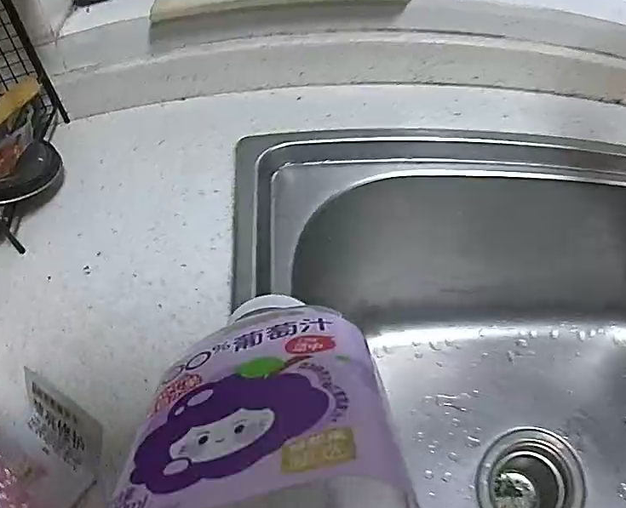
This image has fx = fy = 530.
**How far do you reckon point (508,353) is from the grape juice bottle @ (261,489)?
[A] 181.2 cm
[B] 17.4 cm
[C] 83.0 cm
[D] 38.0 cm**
[D] 38.0 cm

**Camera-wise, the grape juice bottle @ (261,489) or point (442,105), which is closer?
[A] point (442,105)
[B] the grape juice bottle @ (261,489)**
[B] the grape juice bottle @ (261,489)

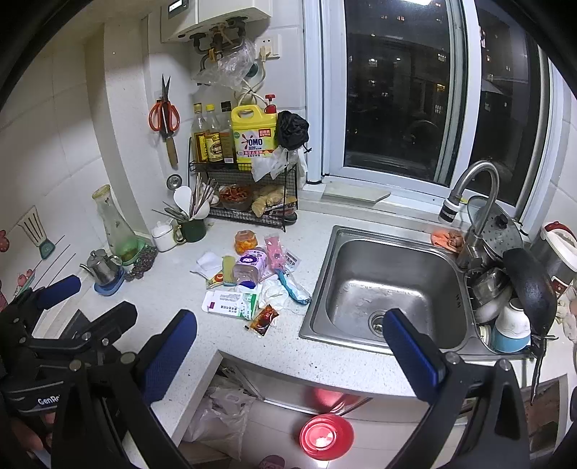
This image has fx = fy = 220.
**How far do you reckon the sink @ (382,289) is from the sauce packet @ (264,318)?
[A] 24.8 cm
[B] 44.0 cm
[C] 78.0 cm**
[B] 44.0 cm

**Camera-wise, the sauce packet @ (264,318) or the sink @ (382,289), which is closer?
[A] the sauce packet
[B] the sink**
[A] the sauce packet

